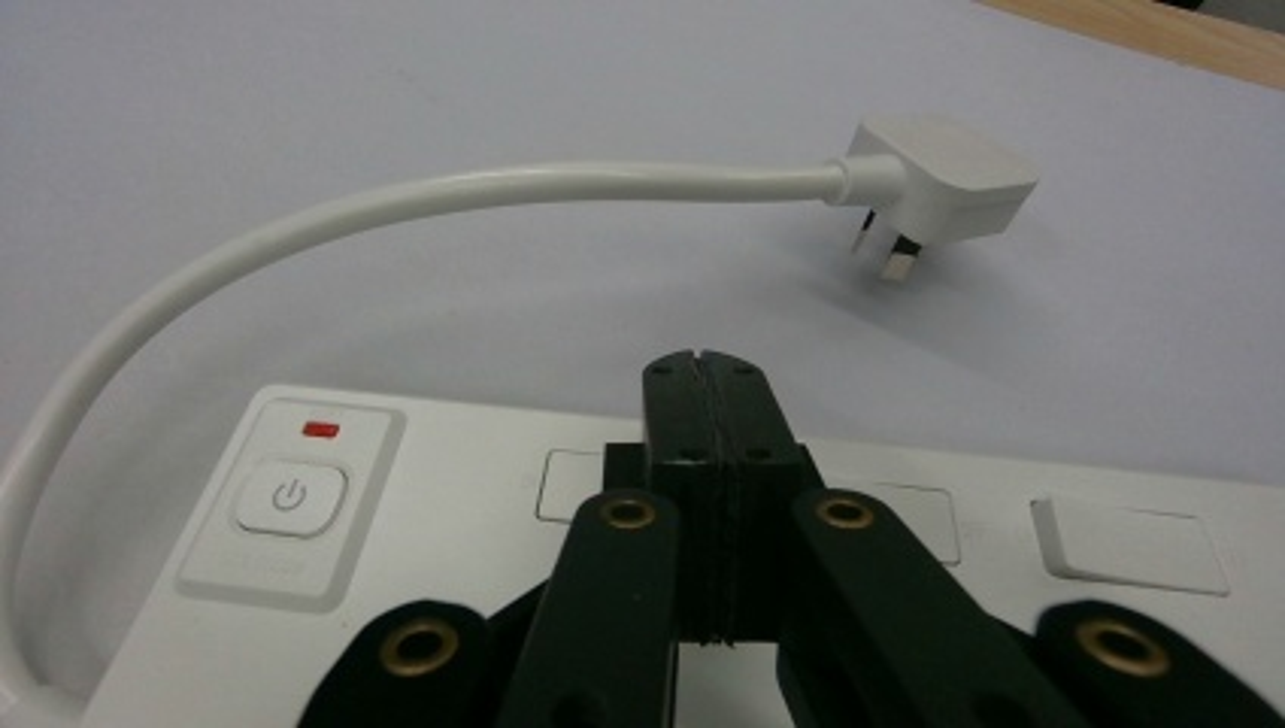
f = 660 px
After a horizontal flip (left swapped with right), which half of the image would the power strip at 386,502 be in, right or left?
Answer: Right
If something is placed just left of the plug in the picture, is it on the side of the plug that faces the power button at 292,492?
Answer: Yes
If we want the plug and the power button at 292,492 less likely to touch, which way should the power button at 292,492 be nudged sideways in the picture, left or right?
Answer: Left
If the power strip were dragged vertically to the bottom of the photo, would the bottom-left quarter contain it?
Answer: Yes
